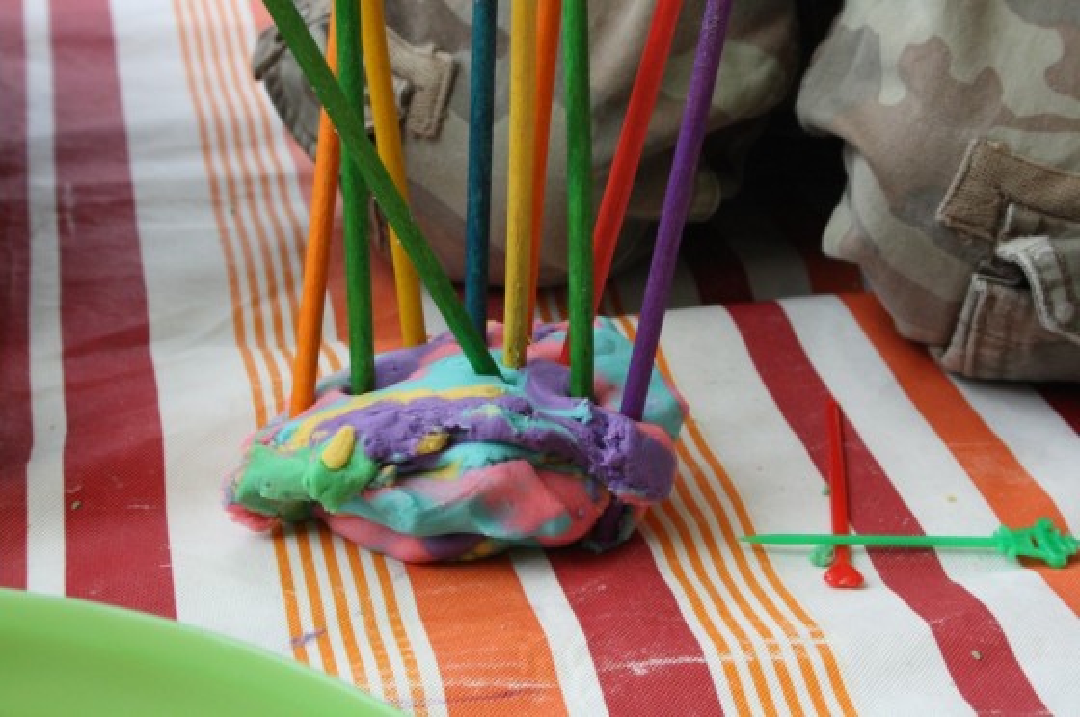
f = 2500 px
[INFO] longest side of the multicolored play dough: 13.6 centimeters.
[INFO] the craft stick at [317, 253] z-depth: 77.4 centimeters.
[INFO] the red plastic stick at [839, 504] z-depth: 80.7 centimeters.
